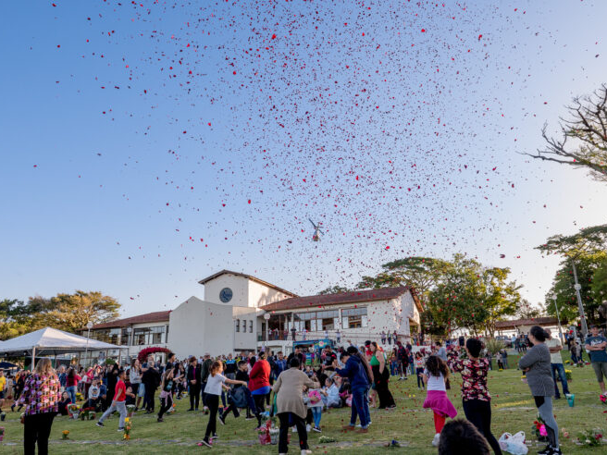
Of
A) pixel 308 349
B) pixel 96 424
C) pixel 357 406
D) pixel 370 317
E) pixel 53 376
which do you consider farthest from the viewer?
pixel 370 317

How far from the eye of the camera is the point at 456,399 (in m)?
12.7

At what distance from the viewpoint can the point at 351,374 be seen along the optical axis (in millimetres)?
8553

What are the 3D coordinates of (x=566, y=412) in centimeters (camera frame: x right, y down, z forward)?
(546, 385, 857)

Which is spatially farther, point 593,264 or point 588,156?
point 593,264

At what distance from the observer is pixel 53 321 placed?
50.5 metres

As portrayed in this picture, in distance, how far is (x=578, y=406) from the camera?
30.5ft

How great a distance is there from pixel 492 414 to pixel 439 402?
143 inches

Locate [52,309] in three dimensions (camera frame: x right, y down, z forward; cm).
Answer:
(-3135, 1026, 5272)

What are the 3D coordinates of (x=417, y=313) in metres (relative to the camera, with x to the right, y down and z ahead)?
(13.51, 10.14, 49.11)

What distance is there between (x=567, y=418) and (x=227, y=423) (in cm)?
793

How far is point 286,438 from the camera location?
6538 millimetres

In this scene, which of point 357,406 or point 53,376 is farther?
point 357,406

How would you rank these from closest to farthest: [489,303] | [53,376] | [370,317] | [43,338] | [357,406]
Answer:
[53,376] → [357,406] → [43,338] → [370,317] → [489,303]

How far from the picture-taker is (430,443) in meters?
6.92

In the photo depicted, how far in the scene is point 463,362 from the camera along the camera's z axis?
575 cm

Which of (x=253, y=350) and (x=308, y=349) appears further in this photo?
(x=253, y=350)

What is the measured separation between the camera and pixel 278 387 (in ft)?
23.1

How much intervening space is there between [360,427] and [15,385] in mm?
22366

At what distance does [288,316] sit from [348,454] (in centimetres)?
3653

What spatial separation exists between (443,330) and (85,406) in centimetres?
4638

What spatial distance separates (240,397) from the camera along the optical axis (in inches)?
453

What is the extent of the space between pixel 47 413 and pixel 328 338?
30039mm
